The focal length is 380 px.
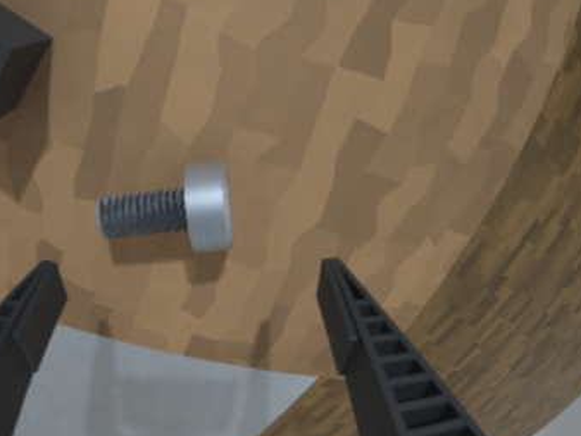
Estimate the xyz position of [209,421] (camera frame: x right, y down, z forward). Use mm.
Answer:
(-50, 138, 231)

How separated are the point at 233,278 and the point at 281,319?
0.036 m

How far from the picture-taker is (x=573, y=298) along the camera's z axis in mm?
1895

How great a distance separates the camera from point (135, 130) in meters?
0.125

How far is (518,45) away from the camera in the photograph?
132 mm

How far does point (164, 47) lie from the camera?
11.3cm

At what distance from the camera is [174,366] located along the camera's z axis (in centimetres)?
19.5

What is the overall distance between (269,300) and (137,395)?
11.4cm

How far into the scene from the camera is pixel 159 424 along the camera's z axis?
228 mm

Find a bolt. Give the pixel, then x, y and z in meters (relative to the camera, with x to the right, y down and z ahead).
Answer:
[171,211], at (-0.039, -0.002, 0.121)

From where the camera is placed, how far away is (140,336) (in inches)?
6.99

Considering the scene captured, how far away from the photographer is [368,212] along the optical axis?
160 mm

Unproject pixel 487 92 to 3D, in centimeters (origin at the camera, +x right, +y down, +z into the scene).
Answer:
(8.3, -5.0, 14.0)

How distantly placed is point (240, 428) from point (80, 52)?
0.810ft
